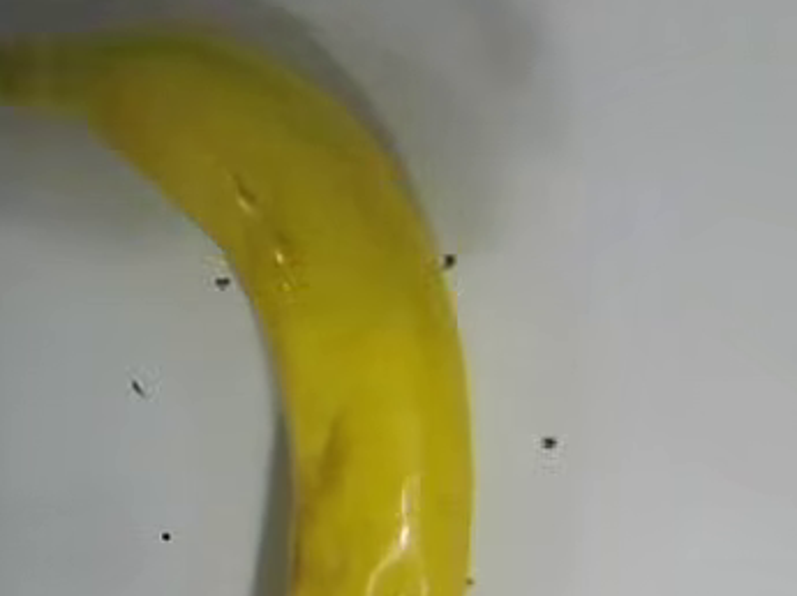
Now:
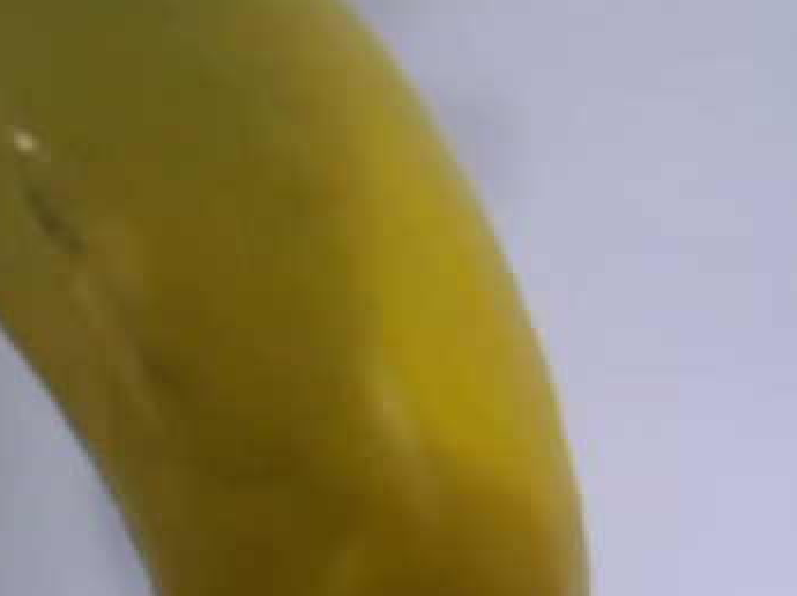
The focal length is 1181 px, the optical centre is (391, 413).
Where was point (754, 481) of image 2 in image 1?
[735, 289]
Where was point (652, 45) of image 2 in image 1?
out of view
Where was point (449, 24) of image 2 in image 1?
out of view
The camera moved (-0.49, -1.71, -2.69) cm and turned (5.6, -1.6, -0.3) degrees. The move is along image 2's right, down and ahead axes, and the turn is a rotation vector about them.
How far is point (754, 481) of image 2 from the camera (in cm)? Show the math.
Same point in image 1: (735, 289)
Lens distortion: small
Corrected for the turn = (735, 289) rotated by (-5.6, 1.6, 0.3) degrees = (769, 406)
Disparity in y = 406 - 481 = -75 px
Pixels from centre = 406 - 413 = -7 px
Depth = (focal length * move down - pixels from centre * move ahead) / disparity = (1181 * (-1.71) - (-7) * (-2.69)) / (-75) = (-2019.51 - 18.83) / (-75) = -2038.34 / (-75) = 27.2 cm
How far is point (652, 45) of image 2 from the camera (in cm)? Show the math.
Same point in image 1: out of view, so can't triangulate
Depth by eye ~ 27.3 cm
